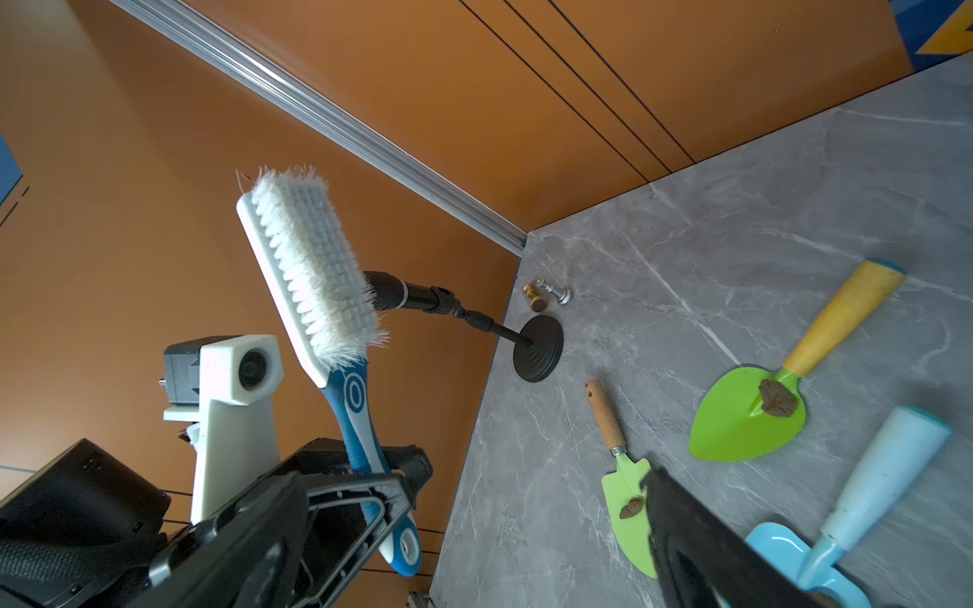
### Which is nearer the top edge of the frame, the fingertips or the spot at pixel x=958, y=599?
the fingertips

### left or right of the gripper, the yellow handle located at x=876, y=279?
right

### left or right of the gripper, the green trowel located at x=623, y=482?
right

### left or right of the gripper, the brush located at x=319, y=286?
left

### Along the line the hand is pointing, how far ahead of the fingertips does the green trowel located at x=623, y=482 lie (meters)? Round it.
0.20 meters

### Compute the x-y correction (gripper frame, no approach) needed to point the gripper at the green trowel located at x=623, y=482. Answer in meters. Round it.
0.17 meters to the right, 0.27 meters down

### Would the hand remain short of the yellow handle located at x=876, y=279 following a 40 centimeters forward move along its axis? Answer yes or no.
no

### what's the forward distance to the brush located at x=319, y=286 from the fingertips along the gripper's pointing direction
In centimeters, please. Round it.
8 centimeters

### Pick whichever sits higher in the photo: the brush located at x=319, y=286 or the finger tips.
the brush located at x=319, y=286

